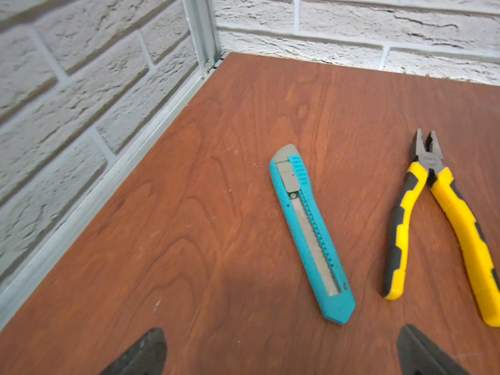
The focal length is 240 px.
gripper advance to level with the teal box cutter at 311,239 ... 10cm
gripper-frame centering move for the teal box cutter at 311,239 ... right by 2cm, then down by 3cm
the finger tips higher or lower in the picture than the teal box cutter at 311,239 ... lower
